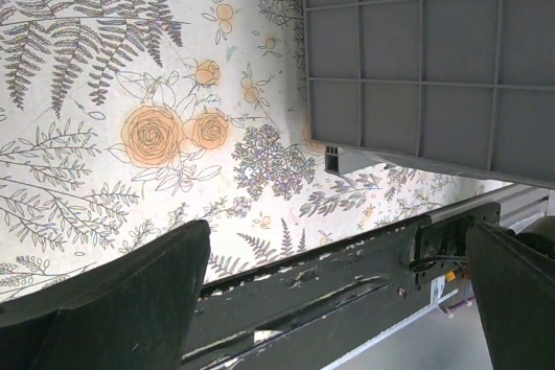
> How far away is the floral cloth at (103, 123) from the hand's fingertips, in cm?
19.1 cm.
